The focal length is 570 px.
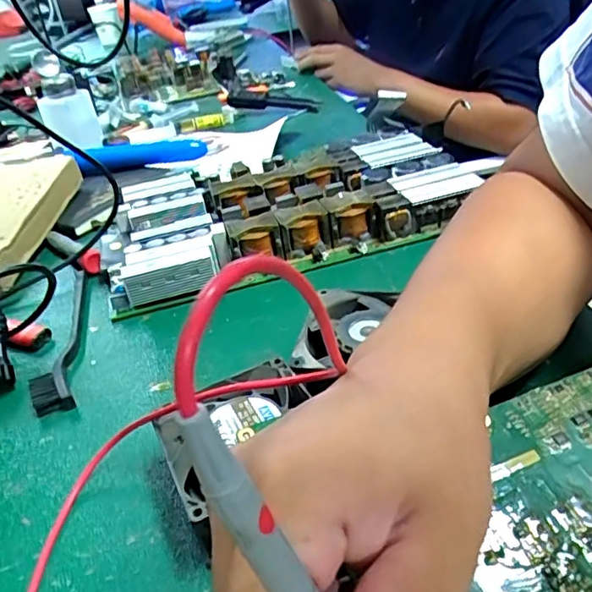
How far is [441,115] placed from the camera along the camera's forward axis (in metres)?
0.97

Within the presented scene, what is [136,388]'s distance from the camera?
0.39 metres

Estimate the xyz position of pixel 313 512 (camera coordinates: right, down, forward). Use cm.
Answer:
(0.4, 5.0, 13.4)

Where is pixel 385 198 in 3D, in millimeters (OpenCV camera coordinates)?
(75, -83, 484)

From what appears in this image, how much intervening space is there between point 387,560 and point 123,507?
0.20 metres

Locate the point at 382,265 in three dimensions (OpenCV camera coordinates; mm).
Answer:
(71, -25, 467)

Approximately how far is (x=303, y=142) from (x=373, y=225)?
283mm

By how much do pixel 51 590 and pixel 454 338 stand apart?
22.3 cm

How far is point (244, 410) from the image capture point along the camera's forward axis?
0.978 ft

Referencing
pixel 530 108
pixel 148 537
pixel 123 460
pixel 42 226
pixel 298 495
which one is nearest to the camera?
pixel 298 495

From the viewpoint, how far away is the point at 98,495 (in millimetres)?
314

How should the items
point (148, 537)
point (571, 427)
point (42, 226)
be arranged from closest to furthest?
point (571, 427), point (148, 537), point (42, 226)

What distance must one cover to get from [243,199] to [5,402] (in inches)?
10.21

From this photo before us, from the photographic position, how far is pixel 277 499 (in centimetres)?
13.4

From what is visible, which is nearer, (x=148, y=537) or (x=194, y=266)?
(x=148, y=537)

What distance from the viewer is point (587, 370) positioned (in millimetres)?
253

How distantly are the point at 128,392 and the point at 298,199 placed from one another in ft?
0.77

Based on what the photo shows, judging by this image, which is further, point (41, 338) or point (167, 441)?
point (41, 338)

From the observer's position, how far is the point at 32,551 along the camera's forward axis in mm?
289

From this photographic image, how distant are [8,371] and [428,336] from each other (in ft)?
1.01

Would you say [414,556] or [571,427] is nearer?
[414,556]

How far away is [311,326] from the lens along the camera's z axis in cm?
35.6

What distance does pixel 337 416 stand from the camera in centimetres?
15.7
